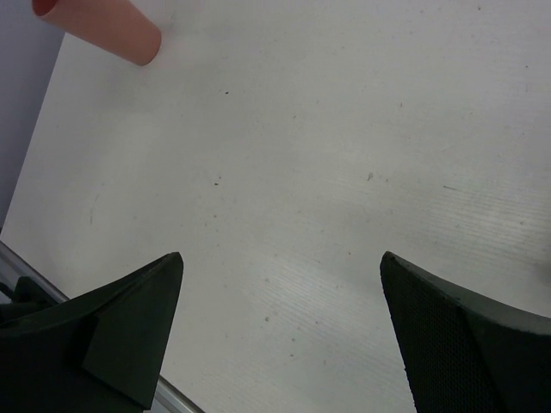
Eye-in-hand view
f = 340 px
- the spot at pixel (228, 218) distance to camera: 357 mm
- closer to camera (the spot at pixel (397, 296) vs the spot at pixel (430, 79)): The spot at pixel (397, 296)
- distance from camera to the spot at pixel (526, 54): 242 mm
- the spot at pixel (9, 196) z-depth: 649 mm
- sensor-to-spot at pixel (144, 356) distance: 108 mm
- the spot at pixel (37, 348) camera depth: 61 mm
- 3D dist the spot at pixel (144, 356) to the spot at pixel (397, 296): 91 mm
